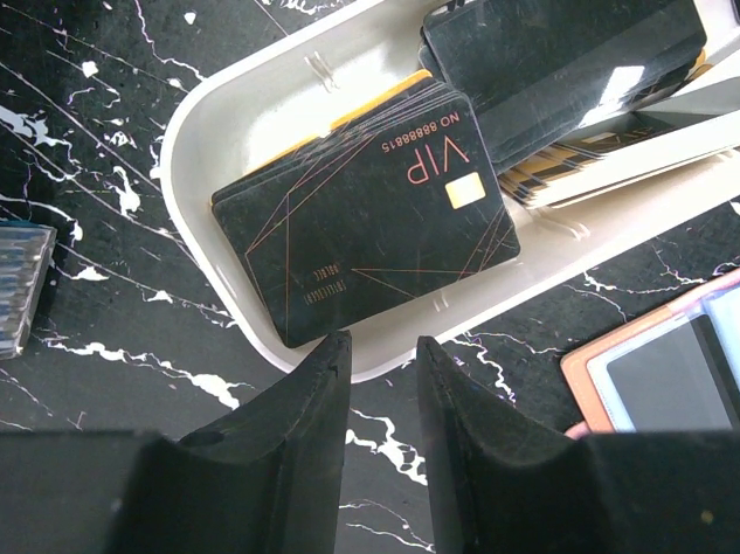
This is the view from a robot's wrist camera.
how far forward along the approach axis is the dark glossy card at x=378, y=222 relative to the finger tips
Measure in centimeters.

approx. 3.6 centimetres

